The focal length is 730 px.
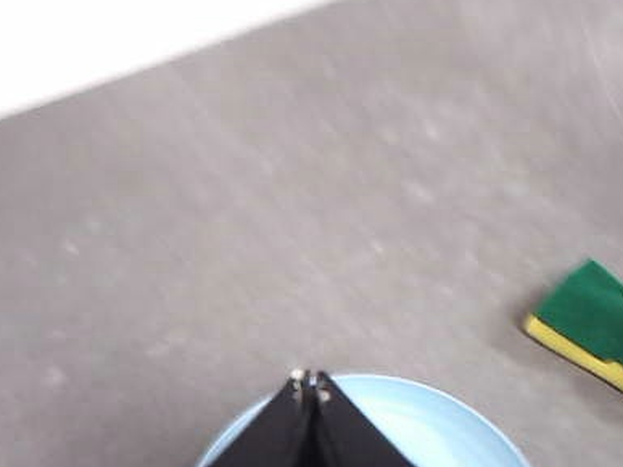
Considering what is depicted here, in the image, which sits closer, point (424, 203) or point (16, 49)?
point (424, 203)

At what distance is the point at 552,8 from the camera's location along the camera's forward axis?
0.839m

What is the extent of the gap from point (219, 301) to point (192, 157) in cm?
18.6

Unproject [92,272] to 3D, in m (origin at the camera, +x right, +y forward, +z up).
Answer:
(-0.172, 0.574, -0.031)

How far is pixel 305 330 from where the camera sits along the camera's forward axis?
1.706 feet

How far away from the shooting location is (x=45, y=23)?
705mm

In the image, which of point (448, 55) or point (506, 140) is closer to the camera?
point (506, 140)

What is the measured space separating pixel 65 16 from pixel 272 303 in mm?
375

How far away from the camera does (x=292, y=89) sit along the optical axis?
29.56 inches

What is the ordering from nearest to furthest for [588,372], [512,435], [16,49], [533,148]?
[512,435] < [588,372] < [533,148] < [16,49]

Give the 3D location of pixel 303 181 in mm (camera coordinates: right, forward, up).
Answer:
(-7, 645, 46)

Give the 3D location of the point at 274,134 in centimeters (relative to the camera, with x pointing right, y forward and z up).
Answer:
(-3.5, 69.7, 9.4)

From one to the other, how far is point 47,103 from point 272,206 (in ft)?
0.954

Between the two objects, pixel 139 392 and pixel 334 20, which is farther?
pixel 334 20

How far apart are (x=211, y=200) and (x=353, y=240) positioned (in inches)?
5.20

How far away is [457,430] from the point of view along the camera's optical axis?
0.440 meters

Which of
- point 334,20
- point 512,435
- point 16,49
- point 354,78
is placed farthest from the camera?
point 334,20

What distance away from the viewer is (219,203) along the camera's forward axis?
2.061 ft

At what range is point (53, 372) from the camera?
0.503 m

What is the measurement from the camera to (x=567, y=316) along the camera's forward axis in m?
0.480

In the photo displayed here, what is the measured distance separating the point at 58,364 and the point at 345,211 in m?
0.254

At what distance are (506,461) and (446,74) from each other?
446mm

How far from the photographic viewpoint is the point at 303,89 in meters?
0.750
